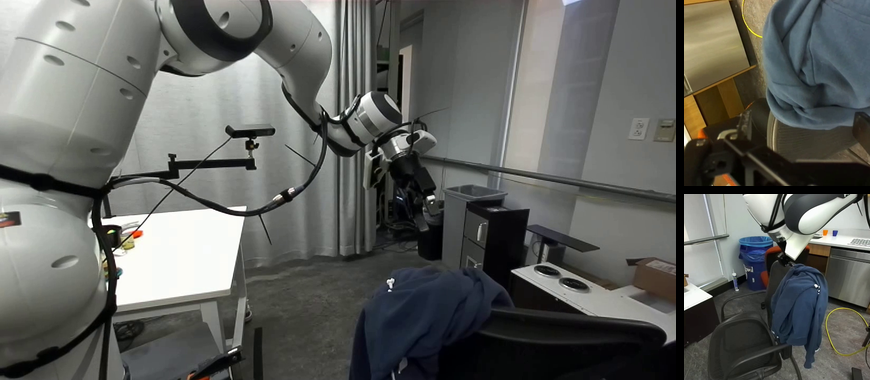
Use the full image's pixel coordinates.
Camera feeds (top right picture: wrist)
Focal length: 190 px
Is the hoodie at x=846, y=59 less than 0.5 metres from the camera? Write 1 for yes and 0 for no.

1

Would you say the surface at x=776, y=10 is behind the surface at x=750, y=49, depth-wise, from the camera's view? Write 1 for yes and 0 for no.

0

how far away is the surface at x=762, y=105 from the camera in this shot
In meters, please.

About 1.086 metres

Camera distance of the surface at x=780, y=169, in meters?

About 0.082 metres

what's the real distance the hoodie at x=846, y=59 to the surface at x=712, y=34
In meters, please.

About 1.372 metres

